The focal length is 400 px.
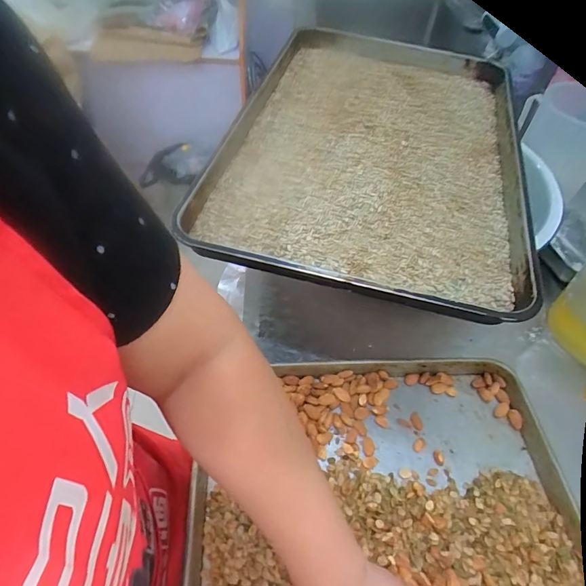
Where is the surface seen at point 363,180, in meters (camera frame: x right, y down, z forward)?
(0.097, -0.155, 0.553)

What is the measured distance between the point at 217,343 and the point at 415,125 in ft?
1.777

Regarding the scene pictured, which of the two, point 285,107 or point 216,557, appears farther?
point 285,107

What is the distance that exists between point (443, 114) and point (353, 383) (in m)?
0.488

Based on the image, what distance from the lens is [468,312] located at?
40.4 centimetres

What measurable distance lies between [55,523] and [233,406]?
0.132m

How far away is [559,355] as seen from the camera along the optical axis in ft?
1.902

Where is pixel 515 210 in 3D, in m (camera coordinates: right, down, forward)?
(0.274, -0.102, 0.498)

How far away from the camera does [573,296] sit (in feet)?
1.841

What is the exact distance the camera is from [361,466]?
46.3 cm

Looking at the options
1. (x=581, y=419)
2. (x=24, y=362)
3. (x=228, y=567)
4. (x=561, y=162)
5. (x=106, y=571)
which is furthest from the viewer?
(x=561, y=162)

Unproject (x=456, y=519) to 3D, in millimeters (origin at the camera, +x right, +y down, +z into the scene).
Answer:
(175, 242, 433)

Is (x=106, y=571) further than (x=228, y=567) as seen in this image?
No

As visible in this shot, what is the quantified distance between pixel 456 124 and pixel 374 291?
42.6 centimetres

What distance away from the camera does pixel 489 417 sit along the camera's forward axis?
512 millimetres

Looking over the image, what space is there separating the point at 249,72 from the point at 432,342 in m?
1.623

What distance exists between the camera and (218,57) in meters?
1.493

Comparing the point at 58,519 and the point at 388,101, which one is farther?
the point at 388,101

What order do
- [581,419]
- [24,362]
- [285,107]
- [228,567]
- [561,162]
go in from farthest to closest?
[561,162], [285,107], [581,419], [228,567], [24,362]

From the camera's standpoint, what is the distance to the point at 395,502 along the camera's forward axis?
1.437ft

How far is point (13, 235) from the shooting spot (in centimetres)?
14.8

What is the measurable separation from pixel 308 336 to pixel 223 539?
0.260m

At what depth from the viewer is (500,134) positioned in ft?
2.166
